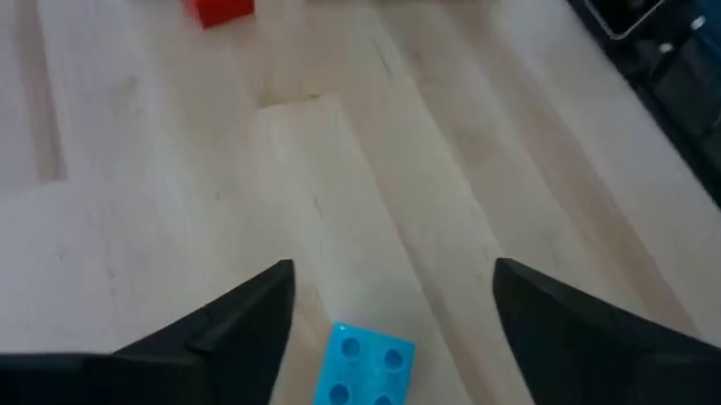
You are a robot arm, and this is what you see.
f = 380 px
The z-distance from the camera to pixel (x=198, y=211) is 16.7 centimetres.
The Euclidean distance from pixel (x=543, y=37) to pixel (x=519, y=304) measures 21.9 centimetres.
Pixel (x=341, y=345) lies at roughly 13.6 centimetres from the camera.
Of pixel (x=24, y=266) and pixel (x=627, y=135), the one sitting further away is pixel (x=627, y=135).
